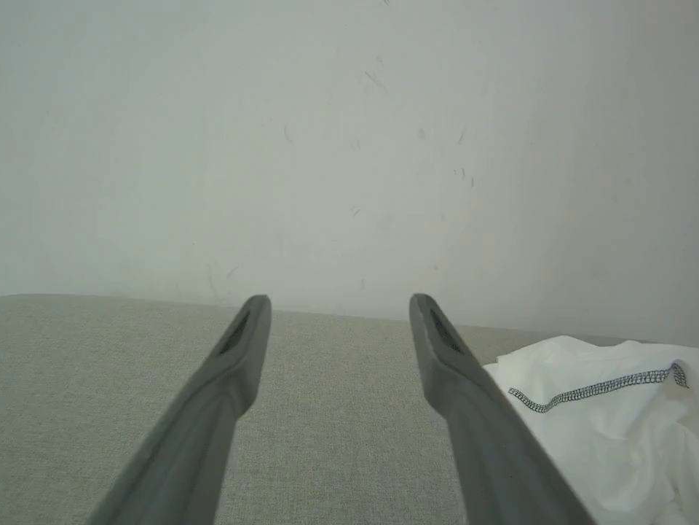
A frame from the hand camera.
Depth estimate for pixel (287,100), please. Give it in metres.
0.517 metres

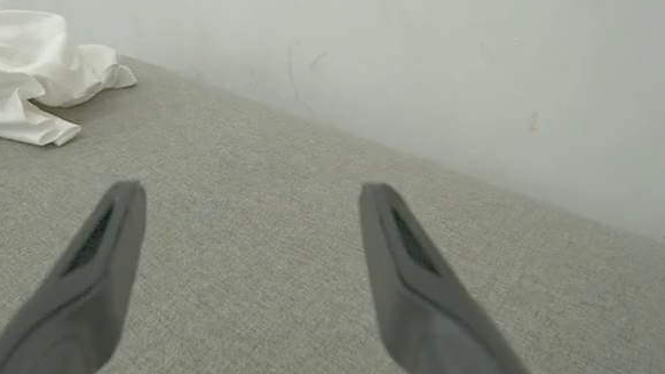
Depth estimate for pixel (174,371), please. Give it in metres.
0.241 metres

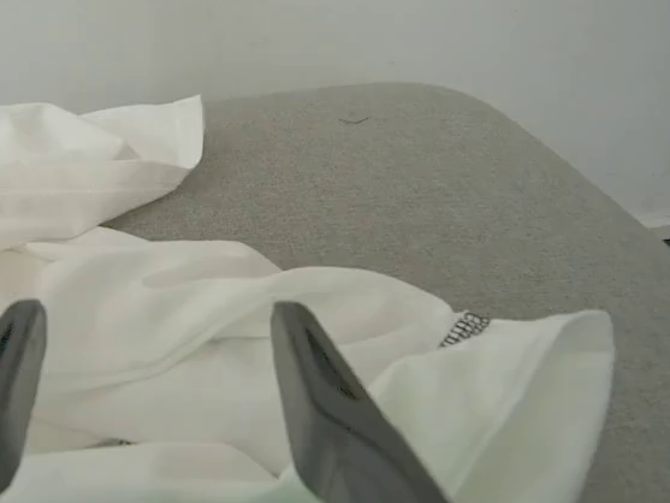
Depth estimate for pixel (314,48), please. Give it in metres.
0.540 metres

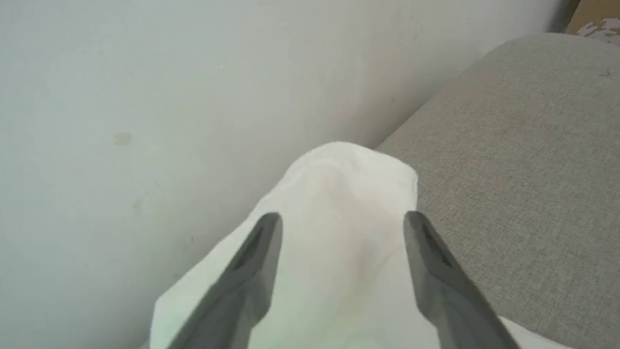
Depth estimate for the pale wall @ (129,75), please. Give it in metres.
0.180 metres

